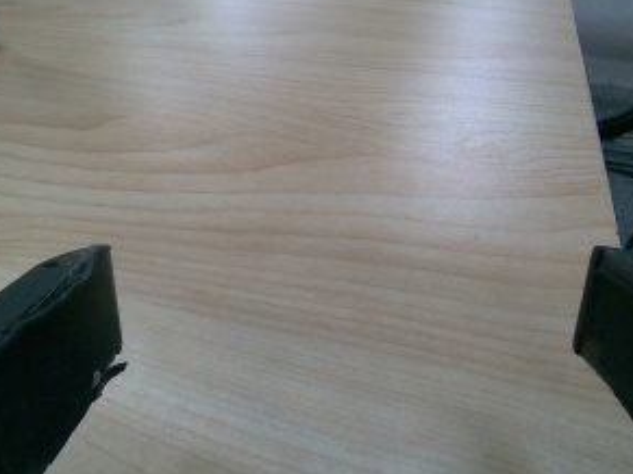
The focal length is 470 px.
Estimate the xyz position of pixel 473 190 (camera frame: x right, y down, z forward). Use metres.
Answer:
(0.056, -0.017, 0.169)

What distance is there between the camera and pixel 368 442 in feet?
0.366

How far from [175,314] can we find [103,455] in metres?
0.040

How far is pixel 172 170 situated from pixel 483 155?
119mm

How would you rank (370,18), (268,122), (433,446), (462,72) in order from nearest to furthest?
1. (433,446)
2. (268,122)
3. (462,72)
4. (370,18)

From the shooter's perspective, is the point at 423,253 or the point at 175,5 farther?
the point at 175,5

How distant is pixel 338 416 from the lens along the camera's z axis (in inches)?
4.56

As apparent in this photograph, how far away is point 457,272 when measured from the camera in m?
0.144

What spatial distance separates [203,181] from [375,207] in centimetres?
6.4

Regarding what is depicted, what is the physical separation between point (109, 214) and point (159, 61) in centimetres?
10.9

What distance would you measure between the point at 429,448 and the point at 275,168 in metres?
0.110

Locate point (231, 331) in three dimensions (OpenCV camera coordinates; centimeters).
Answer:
(-2.4, 2.7, 13.3)

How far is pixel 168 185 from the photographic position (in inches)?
6.87

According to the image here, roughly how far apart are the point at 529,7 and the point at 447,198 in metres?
0.176

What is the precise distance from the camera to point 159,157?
0.610 feet

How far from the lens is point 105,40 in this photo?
0.846 ft

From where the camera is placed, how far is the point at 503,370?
0.403 ft

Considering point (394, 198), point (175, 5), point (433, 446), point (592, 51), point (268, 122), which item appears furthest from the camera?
point (592, 51)

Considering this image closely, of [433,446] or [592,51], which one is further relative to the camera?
[592,51]

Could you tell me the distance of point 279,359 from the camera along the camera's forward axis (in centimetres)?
12.6

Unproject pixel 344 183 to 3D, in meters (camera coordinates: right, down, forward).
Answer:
(0.010, -0.019, 0.173)

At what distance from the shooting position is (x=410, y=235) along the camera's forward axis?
0.155 m
